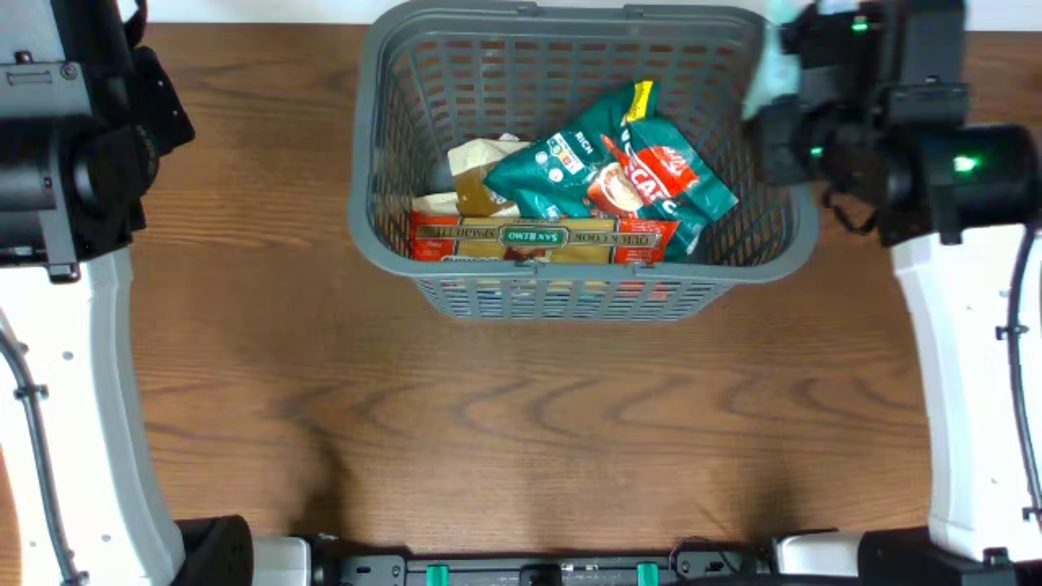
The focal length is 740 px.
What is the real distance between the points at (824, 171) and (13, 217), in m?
0.494
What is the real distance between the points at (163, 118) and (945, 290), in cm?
51.0
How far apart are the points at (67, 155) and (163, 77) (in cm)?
22.1
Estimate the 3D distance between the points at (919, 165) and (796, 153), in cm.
16.1
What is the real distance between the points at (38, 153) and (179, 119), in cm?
22.0
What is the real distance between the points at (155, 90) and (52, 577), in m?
0.317
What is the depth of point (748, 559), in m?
0.725
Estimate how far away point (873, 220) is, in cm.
45.6
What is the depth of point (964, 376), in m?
0.403
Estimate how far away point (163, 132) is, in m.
0.504
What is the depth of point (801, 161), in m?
0.561
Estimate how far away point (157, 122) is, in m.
0.500
